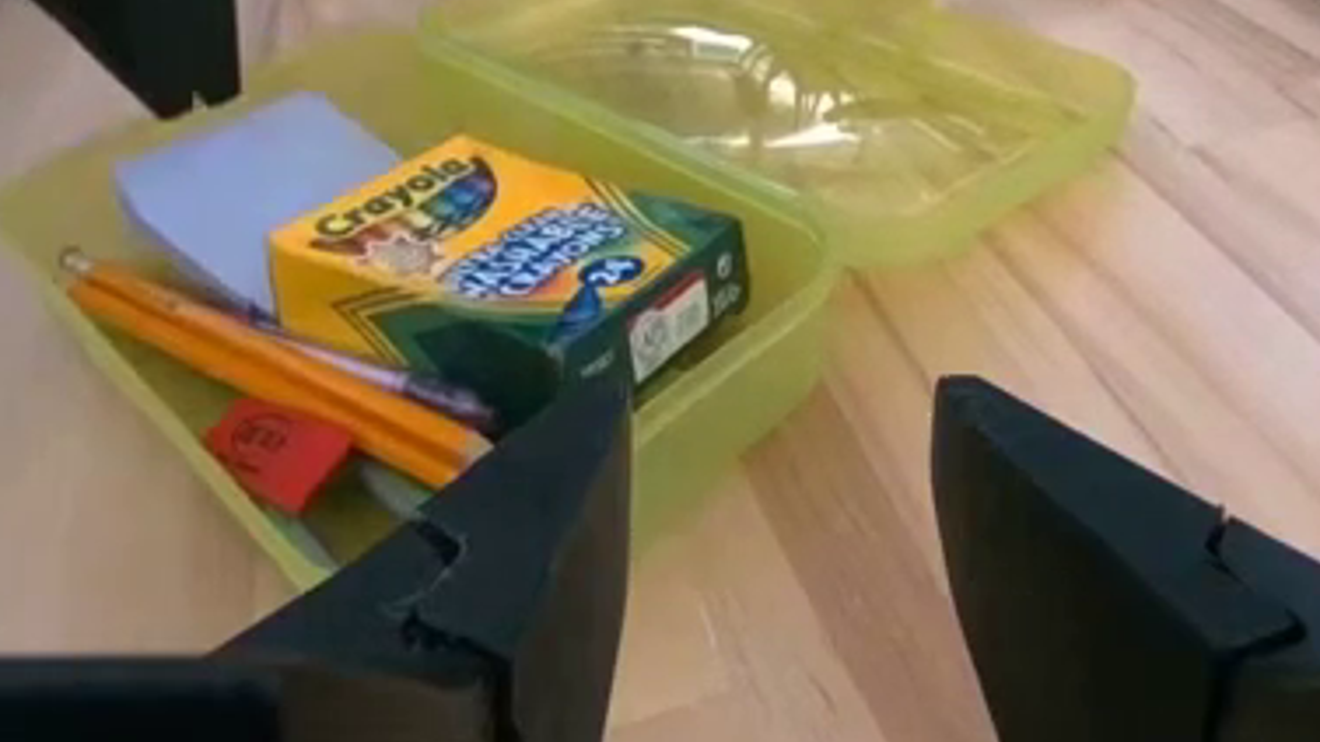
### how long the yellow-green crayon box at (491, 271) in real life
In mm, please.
109

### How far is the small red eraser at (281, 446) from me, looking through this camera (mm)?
261

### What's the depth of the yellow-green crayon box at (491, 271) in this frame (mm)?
273

